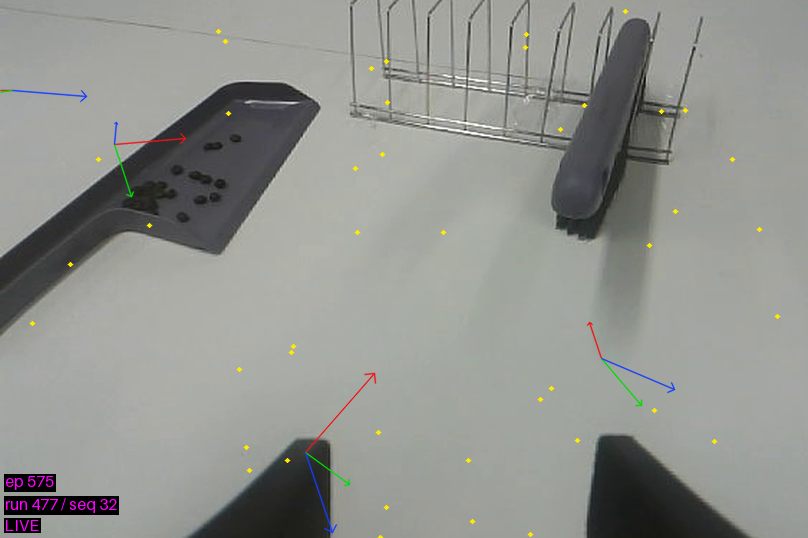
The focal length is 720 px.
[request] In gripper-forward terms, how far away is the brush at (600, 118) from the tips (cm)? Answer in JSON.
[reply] {"value_cm": 36.3}
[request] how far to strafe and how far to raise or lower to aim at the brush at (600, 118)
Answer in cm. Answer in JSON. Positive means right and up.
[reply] {"right_cm": 9.6, "up_cm": 1.8}
